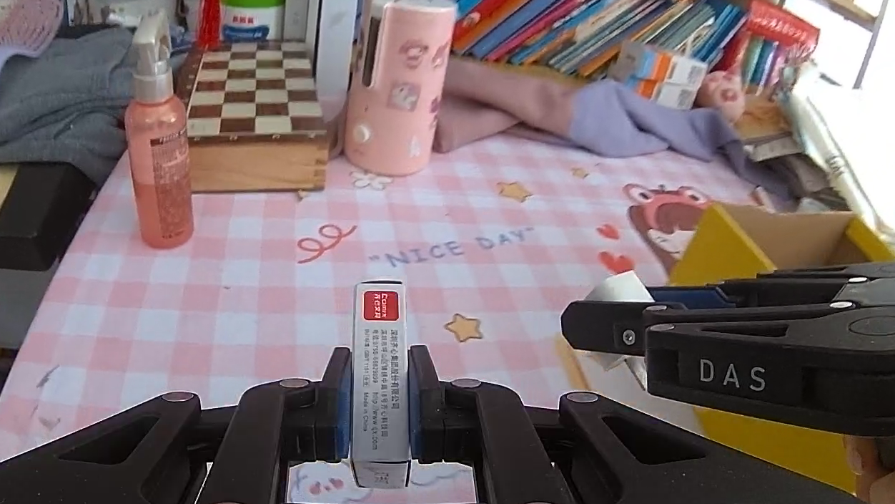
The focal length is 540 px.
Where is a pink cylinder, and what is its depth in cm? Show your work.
Pixel: (399, 80)
Endpoints: (352, 75), (442, 90)
Span in pixels = sqrt((442 - 352)^2 + (90 - 75)^2) = 91 px
Actual span ≈ 8.1 cm
Distance from the camera = focal length * actual span / span in pixels = 540 * 8.1 / 91 = 48.1 cm
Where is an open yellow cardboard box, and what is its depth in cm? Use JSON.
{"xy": [763, 230], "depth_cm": 33.9}
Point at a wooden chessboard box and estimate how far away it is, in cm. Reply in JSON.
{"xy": [256, 115], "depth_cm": 45.9}
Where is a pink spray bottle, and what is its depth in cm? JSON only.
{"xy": [161, 160], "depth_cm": 33.1}
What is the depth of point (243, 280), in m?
0.363
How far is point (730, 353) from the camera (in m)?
0.105
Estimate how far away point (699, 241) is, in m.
0.323
